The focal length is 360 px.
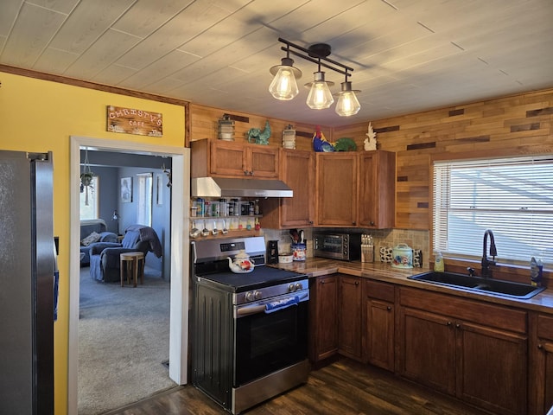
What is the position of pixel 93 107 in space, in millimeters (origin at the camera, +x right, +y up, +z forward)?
(-1343, 733, 2682)

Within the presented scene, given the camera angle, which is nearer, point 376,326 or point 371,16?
point 371,16

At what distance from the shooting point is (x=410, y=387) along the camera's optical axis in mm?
3115

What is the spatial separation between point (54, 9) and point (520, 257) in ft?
11.6

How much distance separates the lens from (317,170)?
3873mm

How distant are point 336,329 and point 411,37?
269 centimetres

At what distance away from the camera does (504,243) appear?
10.2ft

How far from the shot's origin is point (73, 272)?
2600 millimetres

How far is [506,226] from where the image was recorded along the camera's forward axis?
3092 mm

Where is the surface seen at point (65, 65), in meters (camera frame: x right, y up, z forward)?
(-1.34, 0.90, 2.31)

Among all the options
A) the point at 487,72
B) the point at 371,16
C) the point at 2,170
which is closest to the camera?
the point at 2,170

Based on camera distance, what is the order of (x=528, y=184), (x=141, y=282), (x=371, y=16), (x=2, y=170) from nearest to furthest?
(x=2, y=170) < (x=371, y=16) < (x=528, y=184) < (x=141, y=282)

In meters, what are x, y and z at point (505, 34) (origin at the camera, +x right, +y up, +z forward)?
(1.16, 0.88, 1.85)

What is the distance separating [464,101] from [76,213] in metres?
3.25

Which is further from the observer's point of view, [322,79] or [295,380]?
[295,380]

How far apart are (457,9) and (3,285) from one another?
208 centimetres

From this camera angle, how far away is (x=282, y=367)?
3.04 meters

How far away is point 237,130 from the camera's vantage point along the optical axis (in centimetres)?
358

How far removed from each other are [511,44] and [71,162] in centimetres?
283

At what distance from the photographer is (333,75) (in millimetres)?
2496

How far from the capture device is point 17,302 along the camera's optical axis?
4.03 feet

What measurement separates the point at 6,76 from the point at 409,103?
3.03 meters
